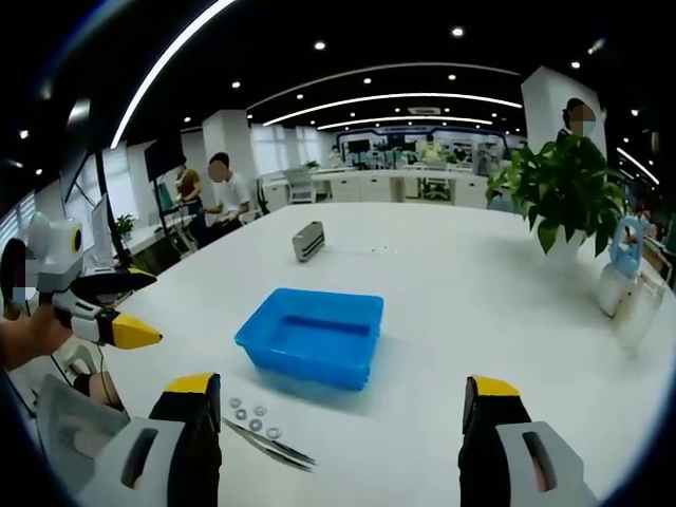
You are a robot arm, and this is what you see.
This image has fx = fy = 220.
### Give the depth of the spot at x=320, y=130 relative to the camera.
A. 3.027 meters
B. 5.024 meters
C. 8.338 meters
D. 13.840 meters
B.

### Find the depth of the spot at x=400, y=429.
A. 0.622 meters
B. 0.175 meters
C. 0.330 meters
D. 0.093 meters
B.

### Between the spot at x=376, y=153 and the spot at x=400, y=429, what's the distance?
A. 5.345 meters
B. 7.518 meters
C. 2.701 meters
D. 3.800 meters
A.

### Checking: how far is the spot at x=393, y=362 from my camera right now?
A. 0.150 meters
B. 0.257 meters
B.

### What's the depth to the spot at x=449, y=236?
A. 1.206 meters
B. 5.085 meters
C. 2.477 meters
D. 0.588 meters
D.

